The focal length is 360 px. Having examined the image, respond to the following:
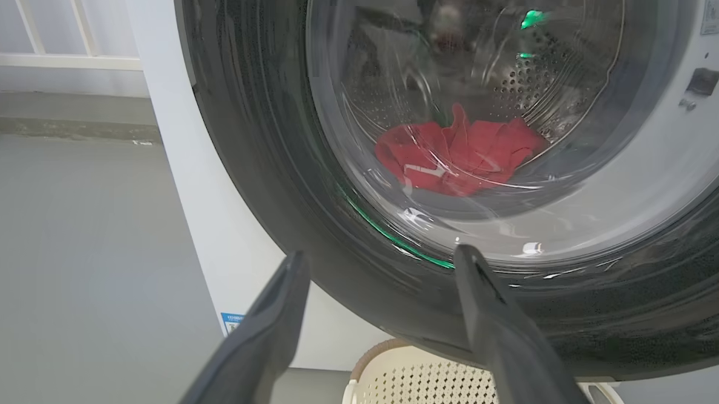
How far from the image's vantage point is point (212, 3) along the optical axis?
243 mm

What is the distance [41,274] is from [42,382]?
9.26 inches

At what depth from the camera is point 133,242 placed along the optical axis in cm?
73.3

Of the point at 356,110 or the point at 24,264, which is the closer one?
the point at 356,110

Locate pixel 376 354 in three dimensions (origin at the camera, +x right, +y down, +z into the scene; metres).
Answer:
(0.019, 0.167, 0.400)

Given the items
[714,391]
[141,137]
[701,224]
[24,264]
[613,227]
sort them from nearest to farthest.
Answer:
[701,224] → [613,227] → [714,391] → [24,264] → [141,137]

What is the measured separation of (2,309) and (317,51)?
2.199ft

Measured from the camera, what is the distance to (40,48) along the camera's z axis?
3.180 feet

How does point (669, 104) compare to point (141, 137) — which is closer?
point (669, 104)

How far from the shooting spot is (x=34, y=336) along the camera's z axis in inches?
21.93

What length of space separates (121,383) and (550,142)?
60.4 centimetres

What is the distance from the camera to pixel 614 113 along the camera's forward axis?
0.304 m

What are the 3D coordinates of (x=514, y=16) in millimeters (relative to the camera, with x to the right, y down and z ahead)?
(129, -155, 289)

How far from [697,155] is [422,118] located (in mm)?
252

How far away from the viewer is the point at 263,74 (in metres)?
0.278

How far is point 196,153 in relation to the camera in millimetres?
334

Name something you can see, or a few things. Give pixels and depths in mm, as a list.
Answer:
- washing machine (215, 246): 396 mm

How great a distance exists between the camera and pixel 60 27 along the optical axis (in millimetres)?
934
